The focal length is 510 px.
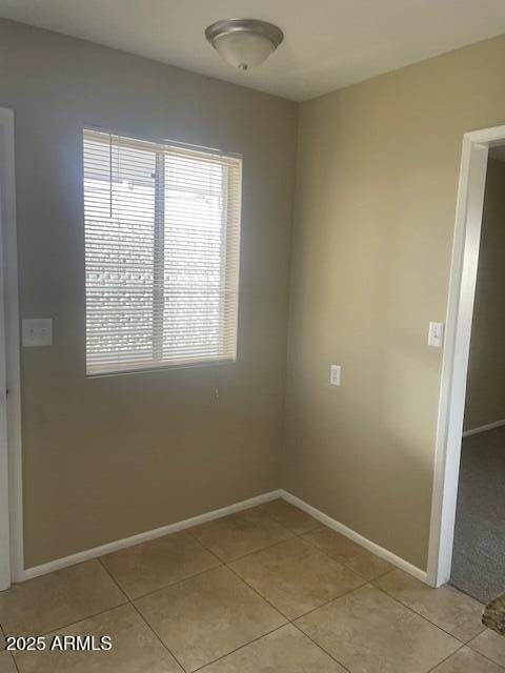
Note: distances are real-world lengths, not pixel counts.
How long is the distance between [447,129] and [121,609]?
265 cm

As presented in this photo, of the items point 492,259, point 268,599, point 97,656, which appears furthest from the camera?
point 492,259

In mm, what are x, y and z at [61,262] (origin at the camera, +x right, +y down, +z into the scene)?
(-895, -348, 2387)

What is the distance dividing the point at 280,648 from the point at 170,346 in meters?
1.54

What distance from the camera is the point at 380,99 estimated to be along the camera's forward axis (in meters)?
2.64

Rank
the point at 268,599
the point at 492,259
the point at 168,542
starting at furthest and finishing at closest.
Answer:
1. the point at 492,259
2. the point at 168,542
3. the point at 268,599

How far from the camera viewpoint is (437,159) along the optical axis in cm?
240

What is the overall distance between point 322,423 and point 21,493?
5.56 ft

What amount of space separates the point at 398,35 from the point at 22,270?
192cm

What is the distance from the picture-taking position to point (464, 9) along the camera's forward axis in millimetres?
1911

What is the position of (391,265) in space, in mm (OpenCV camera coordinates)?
(724, -369, 2645)

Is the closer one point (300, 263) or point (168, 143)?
point (168, 143)

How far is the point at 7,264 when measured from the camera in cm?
225

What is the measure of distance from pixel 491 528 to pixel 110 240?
2804 mm

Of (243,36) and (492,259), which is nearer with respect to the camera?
(243,36)

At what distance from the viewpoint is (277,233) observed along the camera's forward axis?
313cm

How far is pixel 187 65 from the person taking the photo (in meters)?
2.58

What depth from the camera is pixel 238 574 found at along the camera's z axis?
2.60 metres

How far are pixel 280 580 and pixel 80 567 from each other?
1.02 meters

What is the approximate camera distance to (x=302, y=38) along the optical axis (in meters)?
2.20

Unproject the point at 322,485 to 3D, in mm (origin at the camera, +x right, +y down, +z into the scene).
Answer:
(434, 923, 3156)

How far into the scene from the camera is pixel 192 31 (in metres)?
2.17
